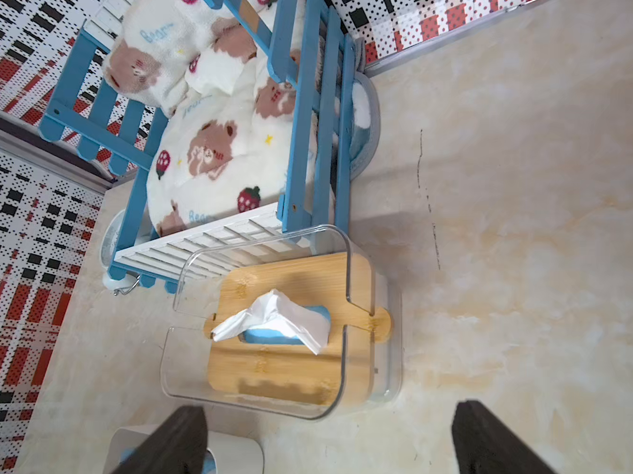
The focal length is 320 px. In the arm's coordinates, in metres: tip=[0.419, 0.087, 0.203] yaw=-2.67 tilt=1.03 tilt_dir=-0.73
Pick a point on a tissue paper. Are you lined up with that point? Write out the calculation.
Tissue paper: pixel (270, 317)
Spot straight below the gripper: (457, 424)
Offset right in the image ≈ -0.106 m
Offset up in the image ≈ 0.067 m
Image right, in the arm's axes = (cos(yaw), sin(yaw)) = (cos(-2.67), sin(-2.67)) = (-0.891, -0.454)
Image up, in the arm's axes = (-sin(yaw), cos(yaw)) = (0.454, -0.891)
Move = offset right × image right + offset up × image up = -0.106 × (-0.891, -0.454) + 0.067 × (0.454, -0.891) = (0.125, -0.012) m
Goal = tip + move = (0.419, 0.087) + (0.125, -0.012) = (0.544, 0.075) m
Length of the move = √(0.125² + (-0.012)²) = 0.126 m
Lined up (within 0.02 m)? 0.126 ≥ 0.02, so no
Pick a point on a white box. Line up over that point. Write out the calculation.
White box: pixel (242, 454)
Spot straight below the gripper: (457, 424)
Offset right in the image ≈ -0.195 m
Offset up in the image ≈ -0.028 m
Image right, in the arm's axes = (cos(yaw), sin(yaw)) = (cos(-2.67), sin(-2.67)) = (-0.891, -0.454)
Image up, in the arm's axes = (-sin(yaw), cos(yaw)) = (0.454, -0.891)
Move = offset right × image right + offset up × image up = -0.195 × (-0.891, -0.454) + (-0.028) × (0.454, -0.891) = (0.161, 0.113) m
Goal = tip + move = (0.419, 0.087) + (0.161, 0.113) = (0.580, 0.200) m
Length of the move = √(0.161² + 0.113²) = 0.197 m
Lined up already (within 0.02 m)? 0.197 ≥ 0.02, so no
